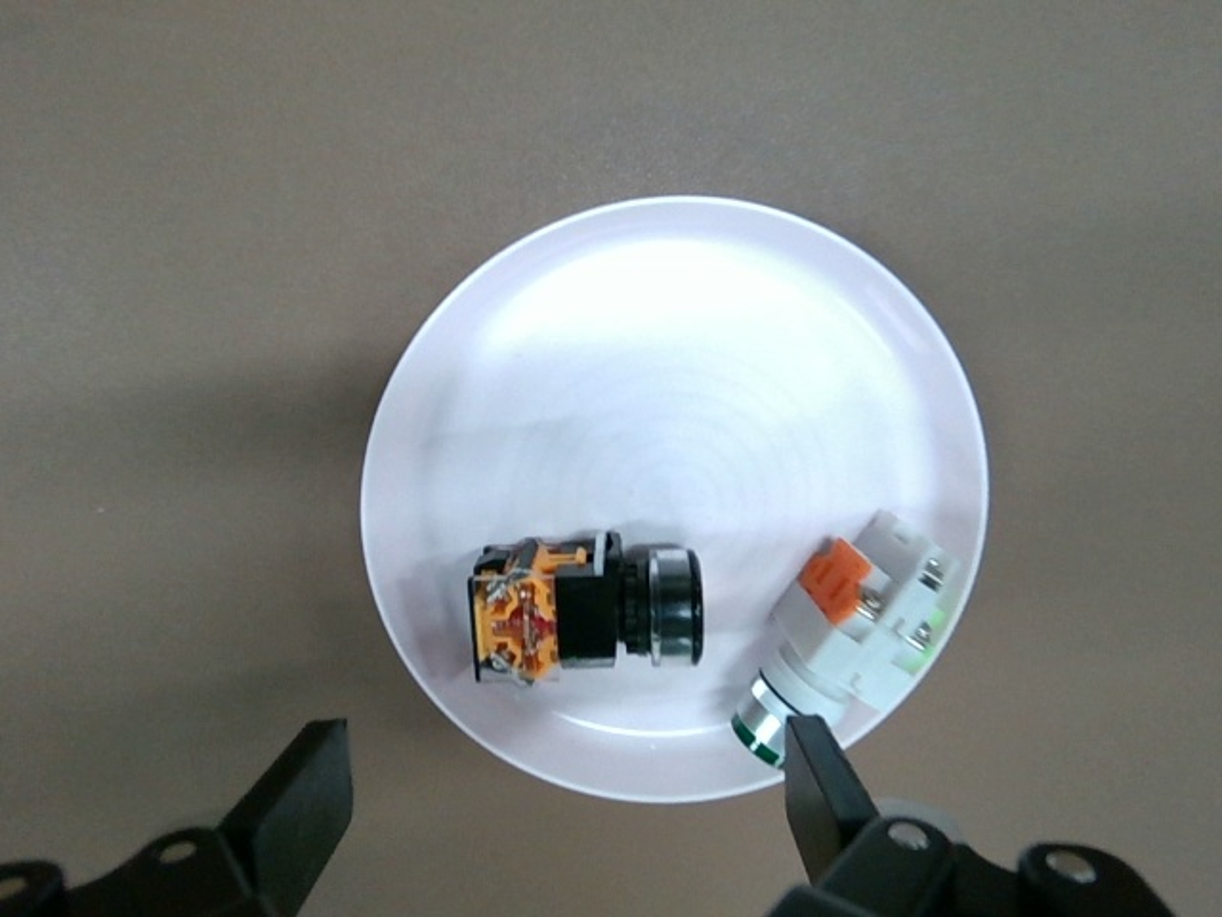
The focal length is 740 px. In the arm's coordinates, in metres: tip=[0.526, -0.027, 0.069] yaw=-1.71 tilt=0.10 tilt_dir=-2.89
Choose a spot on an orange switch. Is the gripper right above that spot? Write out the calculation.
Orange switch: pixel (583, 608)
Going straight down, the gripper lands at: (569, 638)
Gap right in the image ~ 0.004 m
Gap up in the image ~ 0.009 m
Image right, in the arm's axes = (cos(yaw), sin(yaw)) = (cos(-1.71), sin(-1.71)) = (-0.139, -0.990)
Image up, in the arm's axes = (-sin(yaw), cos(yaw)) = (0.990, -0.139)
Move = gap right * image right + gap up * image up = 0.004 * (-0.139, -0.990) + 0.009 * (0.990, -0.139) = (0.008, -0.005) m
New position = tip + move = (0.526, -0.027) + (0.008, -0.005) = (0.534, -0.032) m
Length of the move = sqrt(0.008**2 + (-0.005)**2) = 0.009 m
Lined up (within 0.02 m)? 0.009 < 0.02, so yes
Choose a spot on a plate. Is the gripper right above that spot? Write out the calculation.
Plate: pixel (667, 383)
Going straight down, the gripper lands at: (569, 638)
Gap right in the image ~ 0.031 m
Gap up in the image ~ 0.069 m
Image right, in the arm's axes = (cos(yaw), sin(yaw)) = (cos(-1.71), sin(-1.71)) = (-0.139, -0.990)
Image up, in the arm's axes = (-sin(yaw), cos(yaw)) = (0.990, -0.139)
Move = gap right * image right + gap up * image up = 0.031 * (-0.139, -0.990) + 0.069 * (0.990, -0.139) = (0.064, -0.040) m
New position = tip + move = (0.526, -0.027) + (0.064, -0.040) = (0.590, -0.067) m
Length of the move = sqrt(0.064**2 + (-0.040)**2) = 0.075 m
Lined up (within 0.02 m)? 0.075 >= 0.02, so no
